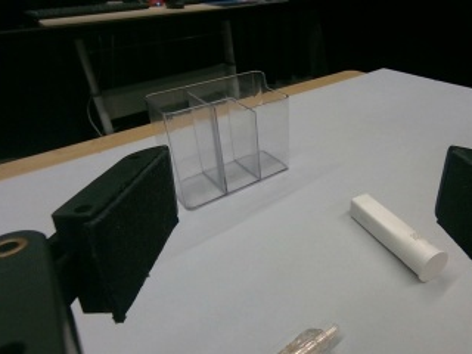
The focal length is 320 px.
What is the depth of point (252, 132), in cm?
32.2
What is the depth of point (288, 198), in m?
0.33
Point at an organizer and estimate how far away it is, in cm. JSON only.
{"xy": [219, 118], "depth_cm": 29.1}
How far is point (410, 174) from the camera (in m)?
0.36
